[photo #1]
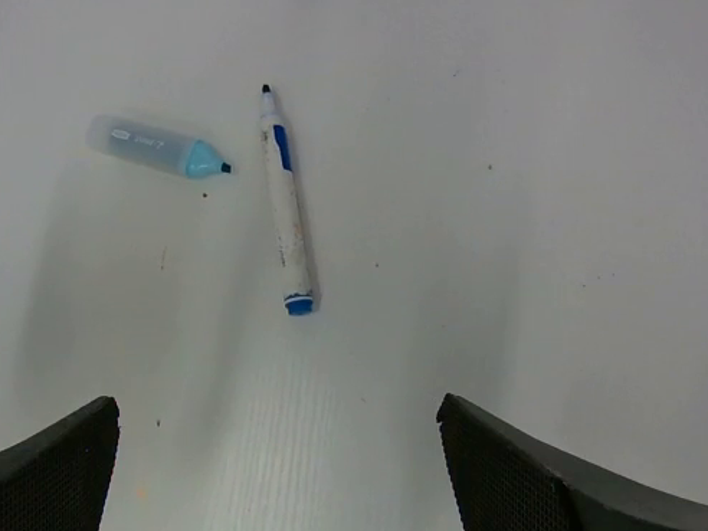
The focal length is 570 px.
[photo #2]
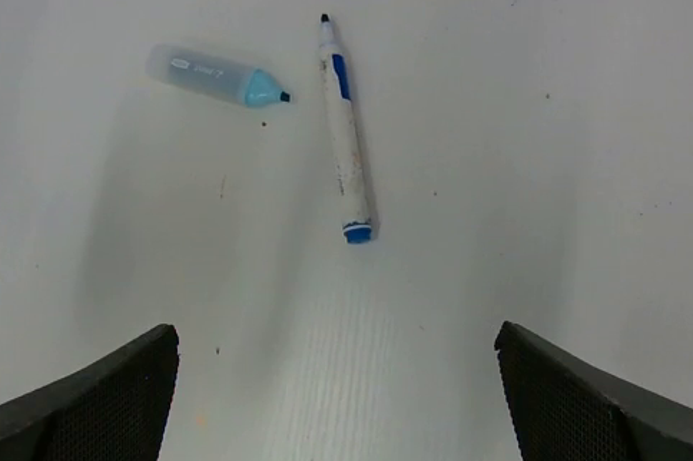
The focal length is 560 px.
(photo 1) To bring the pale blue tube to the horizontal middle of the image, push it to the right.
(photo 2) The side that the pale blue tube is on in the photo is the left.
